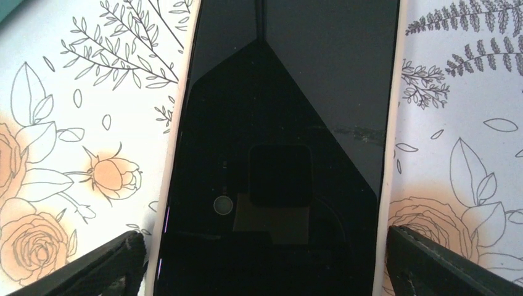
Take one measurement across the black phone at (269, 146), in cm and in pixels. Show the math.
Real size ≈ 7.5 cm
Endpoints: (178, 138), (382, 157)
Size in the image = √((382 − 178)² + (157 − 138)²) = 205 px
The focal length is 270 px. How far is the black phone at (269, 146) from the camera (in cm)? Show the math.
Distance = focal length × real size ÷ size in the image = 270 × 7.5 ÷ 205 = 9.9 cm
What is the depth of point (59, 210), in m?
0.100
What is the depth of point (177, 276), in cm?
9.3
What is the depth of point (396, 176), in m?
0.099
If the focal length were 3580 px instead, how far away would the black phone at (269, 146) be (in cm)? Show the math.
Distance = focal length × real size ÷ size in the image = 3580 × 7.5 ÷ 205 = 131.0 cm
